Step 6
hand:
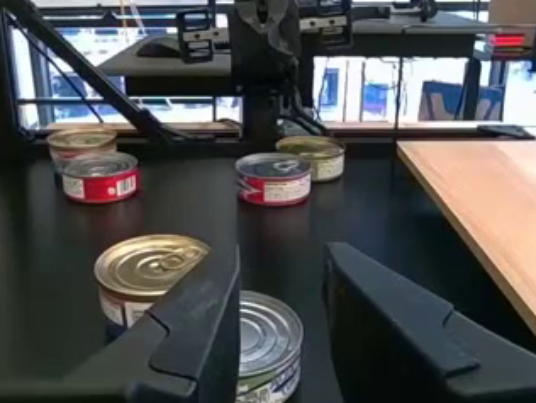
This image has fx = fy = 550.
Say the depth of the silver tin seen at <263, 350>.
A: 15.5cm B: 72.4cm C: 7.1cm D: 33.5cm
D: 33.5cm
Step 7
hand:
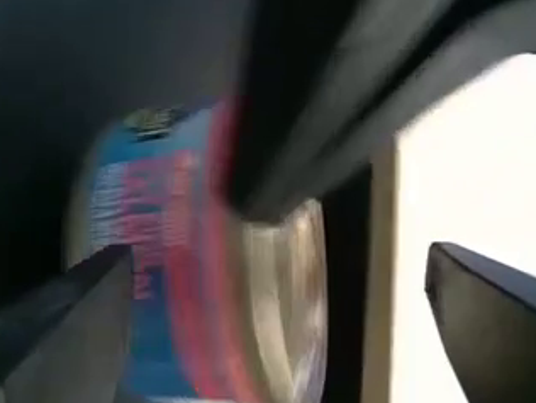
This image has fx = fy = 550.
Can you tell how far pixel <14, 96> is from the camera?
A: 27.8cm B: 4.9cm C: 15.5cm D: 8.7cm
C: 15.5cm
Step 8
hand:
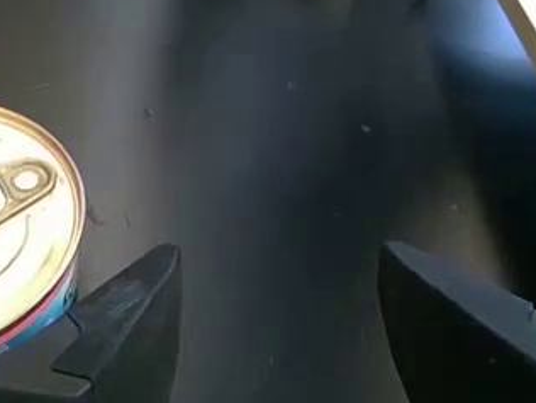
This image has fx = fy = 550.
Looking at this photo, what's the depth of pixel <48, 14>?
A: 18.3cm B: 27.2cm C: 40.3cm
B: 27.2cm
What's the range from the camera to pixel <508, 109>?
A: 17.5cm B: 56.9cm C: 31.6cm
C: 31.6cm
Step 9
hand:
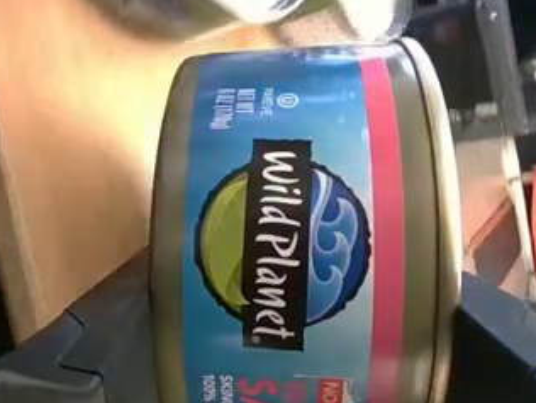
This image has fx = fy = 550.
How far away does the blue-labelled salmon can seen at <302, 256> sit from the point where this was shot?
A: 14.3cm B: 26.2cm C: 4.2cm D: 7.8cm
D: 7.8cm
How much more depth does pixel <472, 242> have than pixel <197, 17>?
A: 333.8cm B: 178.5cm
A: 333.8cm
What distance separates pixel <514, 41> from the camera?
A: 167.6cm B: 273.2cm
B: 273.2cm
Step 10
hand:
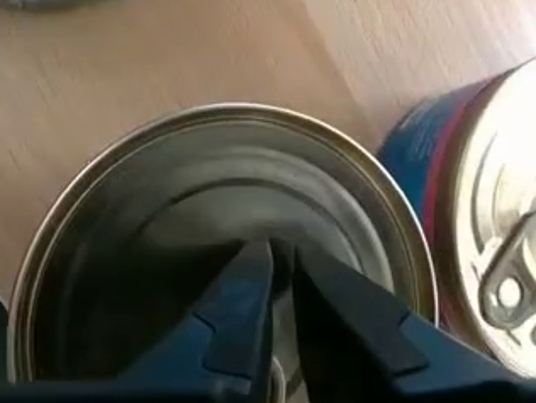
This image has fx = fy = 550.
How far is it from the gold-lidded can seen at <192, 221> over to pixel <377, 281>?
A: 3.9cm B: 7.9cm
A: 3.9cm
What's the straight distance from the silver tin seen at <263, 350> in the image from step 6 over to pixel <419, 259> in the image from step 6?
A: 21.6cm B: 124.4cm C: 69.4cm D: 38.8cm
A: 21.6cm
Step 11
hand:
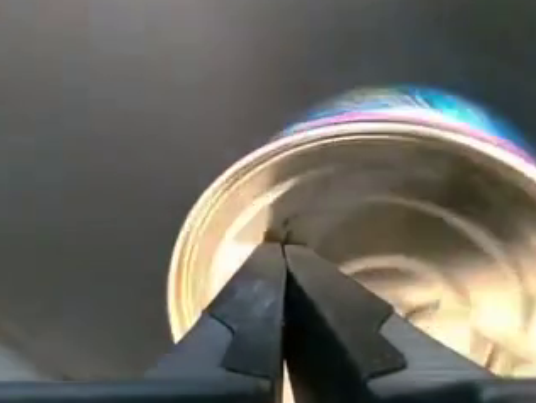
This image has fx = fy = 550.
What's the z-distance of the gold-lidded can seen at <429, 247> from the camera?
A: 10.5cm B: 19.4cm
A: 10.5cm
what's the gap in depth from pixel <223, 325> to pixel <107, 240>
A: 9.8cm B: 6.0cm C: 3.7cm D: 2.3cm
A: 9.8cm
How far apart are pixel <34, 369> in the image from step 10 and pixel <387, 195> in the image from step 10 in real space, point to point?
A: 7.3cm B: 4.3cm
A: 7.3cm
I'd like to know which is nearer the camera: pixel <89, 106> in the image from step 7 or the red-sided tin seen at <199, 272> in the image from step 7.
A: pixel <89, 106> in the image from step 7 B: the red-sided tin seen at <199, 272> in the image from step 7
B: the red-sided tin seen at <199, 272> in the image from step 7
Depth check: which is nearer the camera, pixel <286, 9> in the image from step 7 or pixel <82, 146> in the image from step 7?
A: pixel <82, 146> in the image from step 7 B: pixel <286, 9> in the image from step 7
B: pixel <286, 9> in the image from step 7
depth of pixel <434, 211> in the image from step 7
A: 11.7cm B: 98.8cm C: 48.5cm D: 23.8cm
D: 23.8cm
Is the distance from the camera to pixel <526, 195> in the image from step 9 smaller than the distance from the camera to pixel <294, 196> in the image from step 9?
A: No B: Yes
A: No
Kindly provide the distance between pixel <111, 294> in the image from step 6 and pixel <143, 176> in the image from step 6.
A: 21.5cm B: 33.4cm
B: 33.4cm
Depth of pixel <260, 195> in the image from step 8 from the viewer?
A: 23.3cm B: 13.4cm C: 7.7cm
A: 23.3cm
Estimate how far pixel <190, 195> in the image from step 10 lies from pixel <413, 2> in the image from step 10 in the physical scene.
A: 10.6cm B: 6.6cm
A: 10.6cm
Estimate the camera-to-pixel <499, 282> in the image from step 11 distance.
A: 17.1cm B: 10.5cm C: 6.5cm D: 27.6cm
B: 10.5cm
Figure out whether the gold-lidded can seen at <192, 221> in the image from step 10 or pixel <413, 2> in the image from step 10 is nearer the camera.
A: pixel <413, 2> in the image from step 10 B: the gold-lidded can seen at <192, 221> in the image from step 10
B: the gold-lidded can seen at <192, 221> in the image from step 10
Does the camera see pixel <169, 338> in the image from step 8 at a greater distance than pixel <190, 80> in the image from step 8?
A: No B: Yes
A: No
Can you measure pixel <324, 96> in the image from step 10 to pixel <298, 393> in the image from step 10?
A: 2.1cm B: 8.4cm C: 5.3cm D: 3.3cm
B: 8.4cm
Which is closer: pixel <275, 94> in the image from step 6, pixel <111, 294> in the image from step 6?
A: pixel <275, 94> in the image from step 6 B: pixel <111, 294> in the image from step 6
B: pixel <111, 294> in the image from step 6
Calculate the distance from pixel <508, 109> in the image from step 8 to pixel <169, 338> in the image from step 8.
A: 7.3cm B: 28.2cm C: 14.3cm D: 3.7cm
B: 28.2cm
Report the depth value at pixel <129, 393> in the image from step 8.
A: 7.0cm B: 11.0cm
A: 7.0cm
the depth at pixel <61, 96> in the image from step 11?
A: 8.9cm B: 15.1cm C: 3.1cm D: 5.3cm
B: 15.1cm
